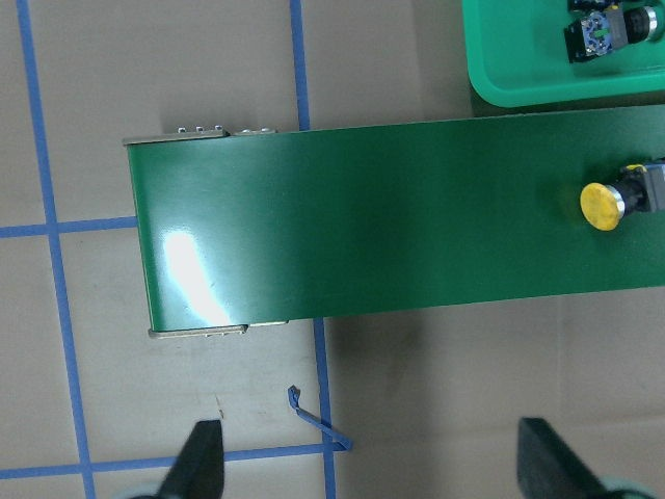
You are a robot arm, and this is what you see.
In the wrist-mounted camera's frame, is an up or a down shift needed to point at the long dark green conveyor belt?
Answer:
up
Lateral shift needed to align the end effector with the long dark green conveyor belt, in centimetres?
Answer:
right 3.6 cm
